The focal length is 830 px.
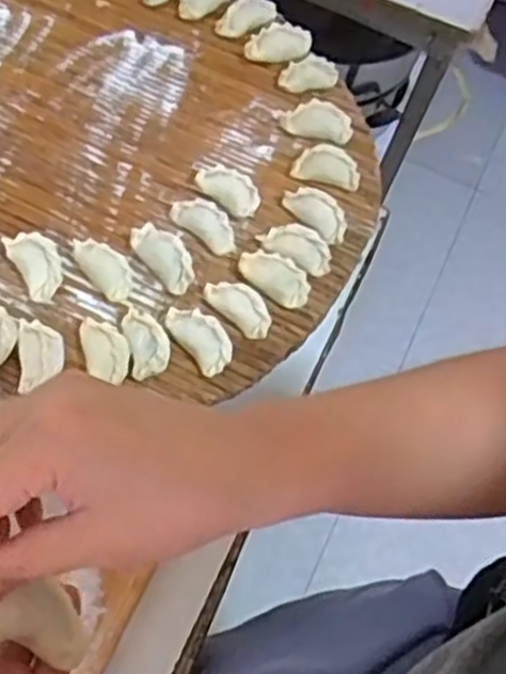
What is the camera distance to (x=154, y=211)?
25.87 inches

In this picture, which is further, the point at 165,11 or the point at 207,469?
the point at 165,11

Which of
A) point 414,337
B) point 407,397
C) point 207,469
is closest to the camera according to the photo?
point 207,469

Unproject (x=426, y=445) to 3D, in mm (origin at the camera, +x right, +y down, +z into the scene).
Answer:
(68, 43, 337)

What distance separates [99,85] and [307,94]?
0.598 ft

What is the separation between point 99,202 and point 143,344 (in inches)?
5.64

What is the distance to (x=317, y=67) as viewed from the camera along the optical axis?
2.390 ft

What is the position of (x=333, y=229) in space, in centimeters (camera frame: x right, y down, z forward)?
(6.2, -8.4, 66.0)

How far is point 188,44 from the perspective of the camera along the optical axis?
0.749m

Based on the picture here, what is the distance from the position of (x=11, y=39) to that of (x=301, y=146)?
0.916 ft

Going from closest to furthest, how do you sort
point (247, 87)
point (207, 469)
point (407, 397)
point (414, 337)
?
point (207, 469) < point (407, 397) < point (247, 87) < point (414, 337)

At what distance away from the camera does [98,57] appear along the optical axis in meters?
0.730

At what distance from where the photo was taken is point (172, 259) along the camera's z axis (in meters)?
0.616

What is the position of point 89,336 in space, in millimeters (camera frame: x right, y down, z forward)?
(-116, -1, 577)

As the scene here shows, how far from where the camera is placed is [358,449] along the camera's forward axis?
31.5 cm

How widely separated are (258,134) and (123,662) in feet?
1.440

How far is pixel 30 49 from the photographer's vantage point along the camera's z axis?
726mm

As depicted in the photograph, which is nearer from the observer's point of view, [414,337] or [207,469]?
[207,469]

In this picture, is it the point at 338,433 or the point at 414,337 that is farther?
the point at 414,337

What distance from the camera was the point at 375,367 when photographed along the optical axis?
154.7 cm

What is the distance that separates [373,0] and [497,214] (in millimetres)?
933

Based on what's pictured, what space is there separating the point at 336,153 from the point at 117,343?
246 mm

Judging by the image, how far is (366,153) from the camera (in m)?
0.718
